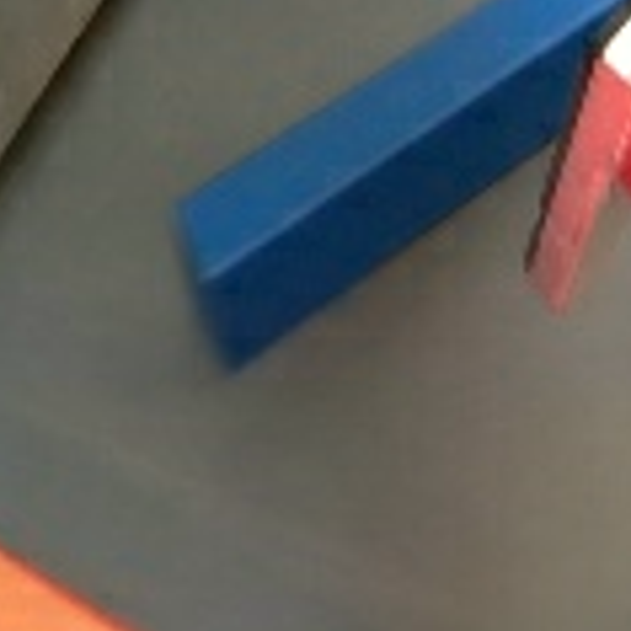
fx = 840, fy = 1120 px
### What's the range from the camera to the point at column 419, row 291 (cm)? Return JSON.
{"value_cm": 22.2}

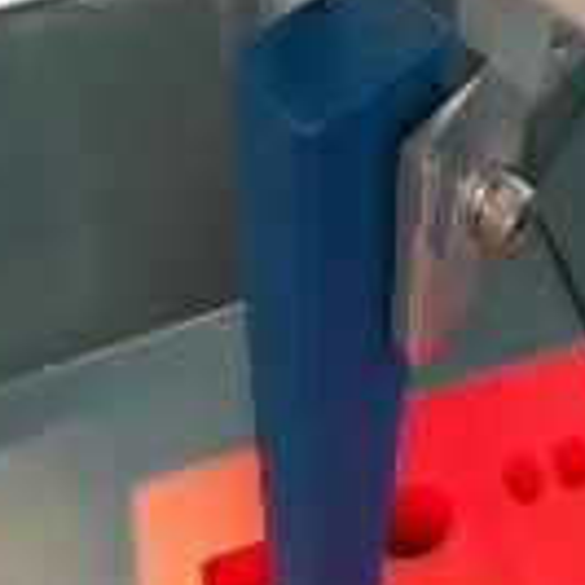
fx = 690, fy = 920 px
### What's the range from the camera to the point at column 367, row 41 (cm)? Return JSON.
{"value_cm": 11.8}

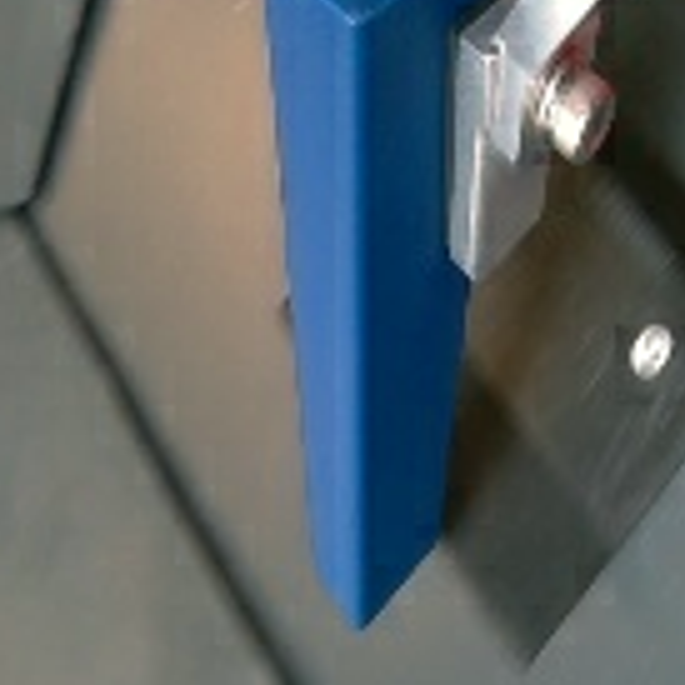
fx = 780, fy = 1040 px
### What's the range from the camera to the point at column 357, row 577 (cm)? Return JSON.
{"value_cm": 20.2}

